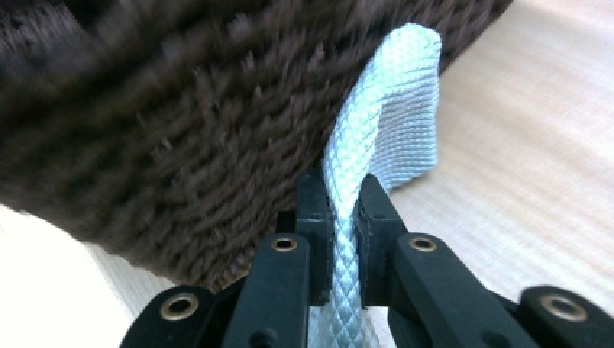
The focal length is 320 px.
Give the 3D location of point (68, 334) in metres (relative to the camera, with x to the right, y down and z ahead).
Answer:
(-0.104, 0.070, 0.137)

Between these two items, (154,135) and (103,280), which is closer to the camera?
(154,135)

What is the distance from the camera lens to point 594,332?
0.159 ft

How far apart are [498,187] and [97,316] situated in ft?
0.63

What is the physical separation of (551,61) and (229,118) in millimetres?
195

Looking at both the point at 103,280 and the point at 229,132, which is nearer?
the point at 229,132

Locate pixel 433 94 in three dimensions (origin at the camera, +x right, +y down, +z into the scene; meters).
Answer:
(0.044, -0.027, 0.110)

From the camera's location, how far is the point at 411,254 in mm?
66

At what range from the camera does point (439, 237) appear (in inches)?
5.49

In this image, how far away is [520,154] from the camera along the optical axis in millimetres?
154

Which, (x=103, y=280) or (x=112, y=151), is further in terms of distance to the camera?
(x=103, y=280)

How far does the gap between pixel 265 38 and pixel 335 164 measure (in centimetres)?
3.8

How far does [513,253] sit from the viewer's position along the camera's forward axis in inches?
5.24

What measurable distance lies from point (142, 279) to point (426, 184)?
0.14 metres

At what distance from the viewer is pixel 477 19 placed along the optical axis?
0.17 meters

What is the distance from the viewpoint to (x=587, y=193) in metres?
0.14

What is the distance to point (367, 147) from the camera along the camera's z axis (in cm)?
9.0

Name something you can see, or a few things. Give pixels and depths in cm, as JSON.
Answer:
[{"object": "cloth", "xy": [394, 87], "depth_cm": 9.2}, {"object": "basket wall", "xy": [145, 109], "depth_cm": 6.7}]
